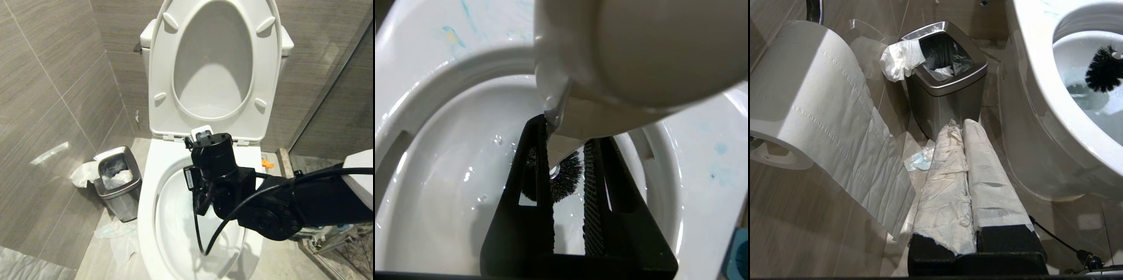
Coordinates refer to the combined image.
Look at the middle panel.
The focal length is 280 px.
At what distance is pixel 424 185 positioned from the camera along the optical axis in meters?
0.318

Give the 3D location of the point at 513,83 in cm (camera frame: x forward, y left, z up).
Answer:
(32.2, 5.8, 6.7)

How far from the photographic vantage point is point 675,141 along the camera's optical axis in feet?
0.907

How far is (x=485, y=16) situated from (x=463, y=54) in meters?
0.043

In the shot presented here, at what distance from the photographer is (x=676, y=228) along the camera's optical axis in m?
0.265

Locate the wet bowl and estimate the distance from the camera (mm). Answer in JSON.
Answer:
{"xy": [390, 91], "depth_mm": 236}

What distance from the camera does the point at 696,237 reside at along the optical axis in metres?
0.260

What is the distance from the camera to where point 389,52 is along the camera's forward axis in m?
0.241

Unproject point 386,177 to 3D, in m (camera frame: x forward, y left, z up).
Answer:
(0.258, 0.175, -0.037)

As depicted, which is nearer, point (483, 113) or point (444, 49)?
point (444, 49)

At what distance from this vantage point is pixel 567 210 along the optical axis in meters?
0.375

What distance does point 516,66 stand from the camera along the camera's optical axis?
0.979 ft

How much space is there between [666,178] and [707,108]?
80mm

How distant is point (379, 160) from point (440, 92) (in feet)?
0.289

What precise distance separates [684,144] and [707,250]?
0.098 m

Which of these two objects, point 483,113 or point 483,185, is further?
point 483,185

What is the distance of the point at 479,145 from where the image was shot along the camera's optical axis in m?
0.370

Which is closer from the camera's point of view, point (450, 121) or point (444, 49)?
point (444, 49)
